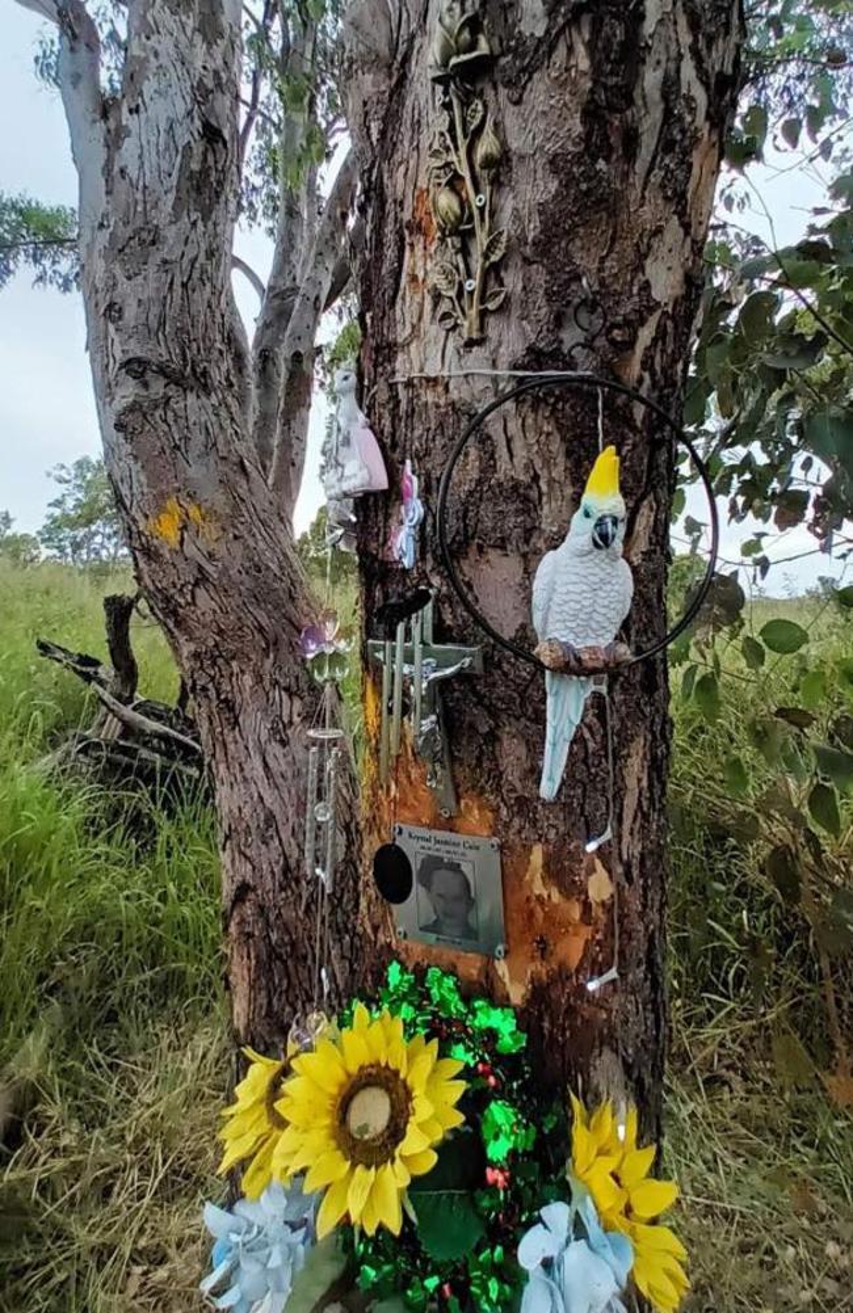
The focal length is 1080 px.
the wind chime tube @ column 331, row 819 maximum length (inches) = 7
the black metal hoop - width (inches) = 10
grip width for the hanging ornament @ column 349, row 449 (inches) = 2
estimated width of the floral metal ornament @ column 324, row 646 (inches) = 2
